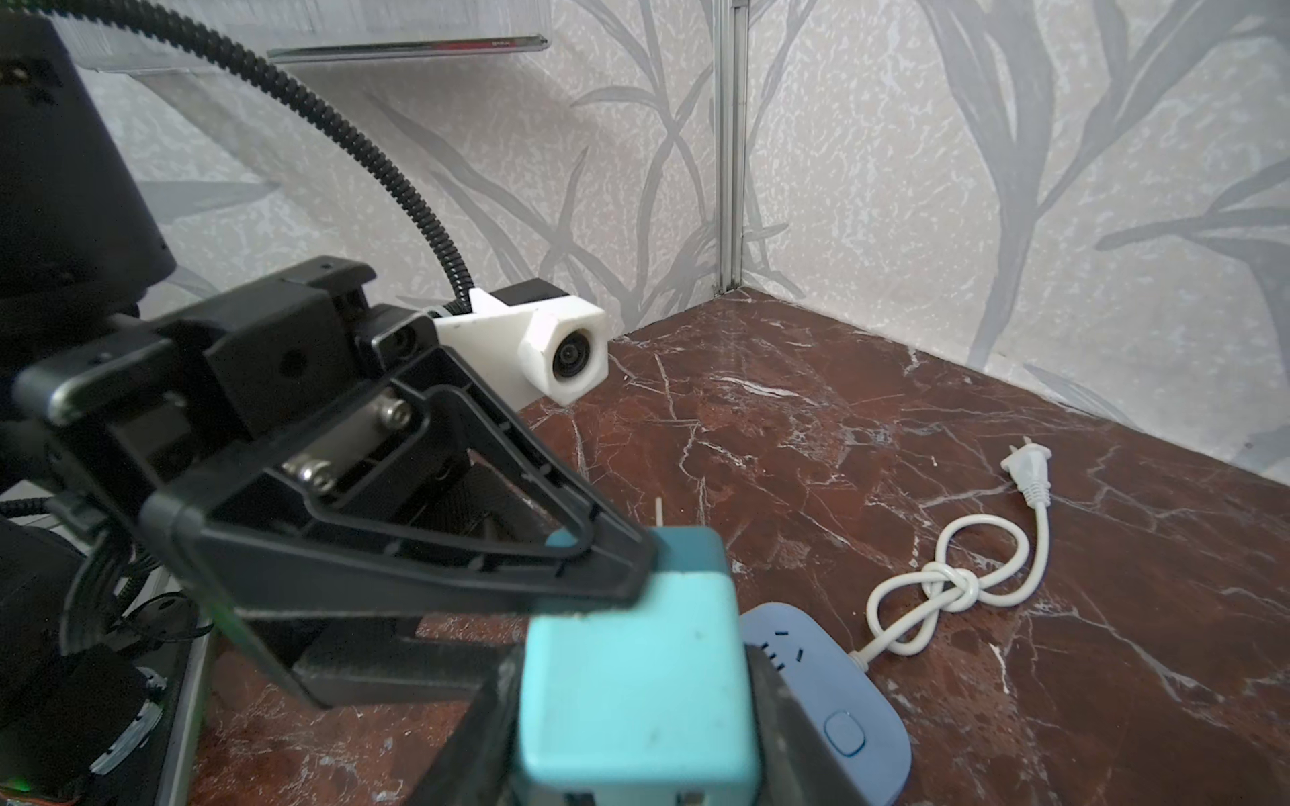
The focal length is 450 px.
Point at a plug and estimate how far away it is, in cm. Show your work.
Location: (632, 663)
Edge pixels: (523, 666), (746, 666)
Apparent size = 746 - 523 = 223 px
Physical size ~ 3.9 cm
Depth = focal length * physical size / apparent size = 450 * 3.9 / 223 = 7.9 cm
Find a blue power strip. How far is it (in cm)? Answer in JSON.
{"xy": [845, 704], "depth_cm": 22.8}
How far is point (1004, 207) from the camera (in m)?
0.45
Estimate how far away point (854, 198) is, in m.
0.58
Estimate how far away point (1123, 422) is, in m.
0.42
